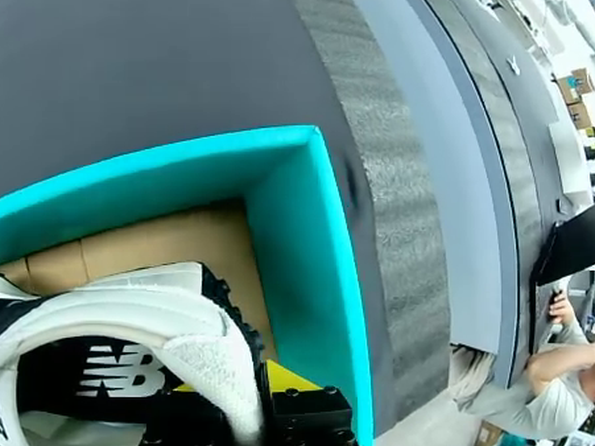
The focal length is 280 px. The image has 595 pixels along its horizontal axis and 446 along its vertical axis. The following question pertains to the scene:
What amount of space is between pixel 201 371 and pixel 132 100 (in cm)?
25.1

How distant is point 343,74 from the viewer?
0.311 m

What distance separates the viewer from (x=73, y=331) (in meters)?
0.068

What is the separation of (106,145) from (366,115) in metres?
0.282

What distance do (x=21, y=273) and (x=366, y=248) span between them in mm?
344

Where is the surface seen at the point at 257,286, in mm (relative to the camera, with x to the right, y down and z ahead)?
(-34, 56, 239)

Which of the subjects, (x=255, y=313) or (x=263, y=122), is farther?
(x=263, y=122)

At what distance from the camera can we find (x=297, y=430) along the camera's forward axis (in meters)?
0.067

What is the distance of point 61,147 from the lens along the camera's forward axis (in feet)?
0.600

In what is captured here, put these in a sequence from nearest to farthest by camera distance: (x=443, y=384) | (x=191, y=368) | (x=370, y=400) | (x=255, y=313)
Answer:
(x=191, y=368) < (x=370, y=400) < (x=255, y=313) < (x=443, y=384)

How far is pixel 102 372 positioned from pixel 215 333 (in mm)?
79

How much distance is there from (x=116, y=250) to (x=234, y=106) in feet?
0.566

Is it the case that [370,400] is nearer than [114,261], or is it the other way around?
[370,400]

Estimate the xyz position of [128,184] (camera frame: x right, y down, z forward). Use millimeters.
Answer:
(-69, -18, 100)

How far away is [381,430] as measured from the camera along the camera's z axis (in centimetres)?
28.7

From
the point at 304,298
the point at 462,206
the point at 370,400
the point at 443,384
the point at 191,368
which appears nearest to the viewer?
the point at 191,368

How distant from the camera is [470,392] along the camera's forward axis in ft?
2.465

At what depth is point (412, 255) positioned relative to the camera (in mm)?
322

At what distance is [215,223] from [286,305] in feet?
0.308

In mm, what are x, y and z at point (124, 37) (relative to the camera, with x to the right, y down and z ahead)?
(-175, -216, 214)

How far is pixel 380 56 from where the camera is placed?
0.349m

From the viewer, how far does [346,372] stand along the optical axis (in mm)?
124

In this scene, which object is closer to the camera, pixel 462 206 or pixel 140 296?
pixel 140 296
